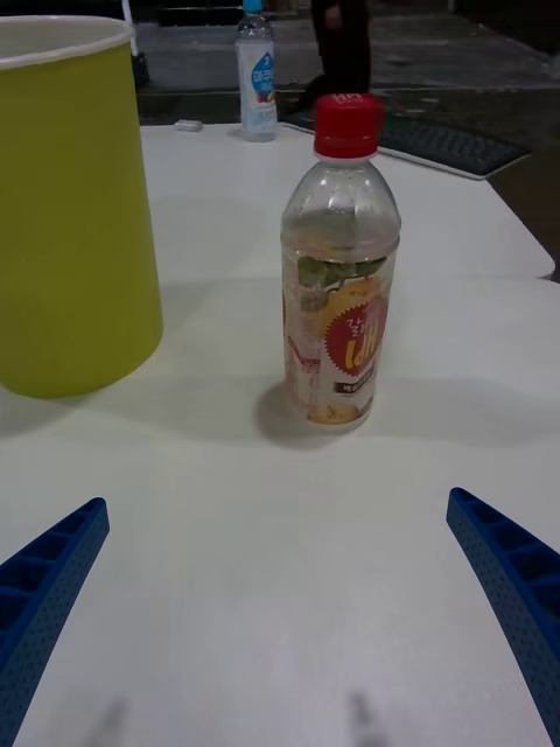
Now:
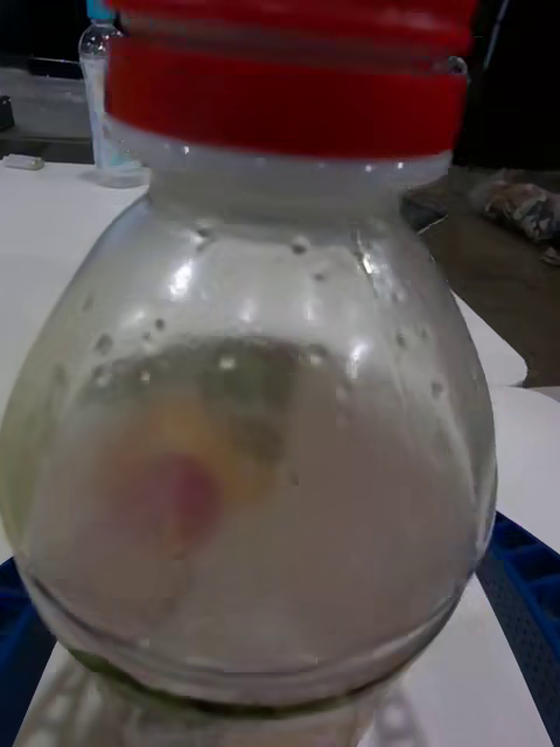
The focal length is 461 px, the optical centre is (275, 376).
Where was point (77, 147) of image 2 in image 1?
[205, 99]
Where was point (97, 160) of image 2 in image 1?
[243, 120]
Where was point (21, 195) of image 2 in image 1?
[192, 152]
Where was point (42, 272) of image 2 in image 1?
[217, 206]
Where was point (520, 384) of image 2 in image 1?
[548, 277]
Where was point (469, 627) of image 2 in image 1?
[459, 382]
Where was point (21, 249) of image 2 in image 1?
[201, 191]
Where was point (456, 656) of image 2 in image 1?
[448, 391]
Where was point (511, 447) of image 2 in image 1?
[521, 310]
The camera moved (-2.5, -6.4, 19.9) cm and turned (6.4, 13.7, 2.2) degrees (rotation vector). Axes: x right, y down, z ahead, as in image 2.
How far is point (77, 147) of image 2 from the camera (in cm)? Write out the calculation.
Match in image 1: (205, 99)
Lens distortion: small
With the camera's turn undone = (205, 99) rotated by (-6.4, -13.7, -2.2) degrees = (84, 154)
Shift in x = 84 − 77 = 7 px, too small to triangulate
Depth by eye ≈ 330.1 cm
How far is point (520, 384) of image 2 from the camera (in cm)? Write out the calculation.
Match in image 1: (548, 277)
Lens distortion: small
With the camera's turn undone = (548, 277) rotated by (-6.4, -13.7, -2.2) degrees = (410, 330)
Shift in x = 410 − 520 = -110 px
Pixels from centre = 410 − 275 = 135 px
Depth = (focal length × move right − pixels from centre × move ahead) / shift = (461 × (-2.5) − 135 × 19.9) / (-110) = (-1152.5 − 2686.5) / (-110) = -3839 / (-110) = 34.9 cm
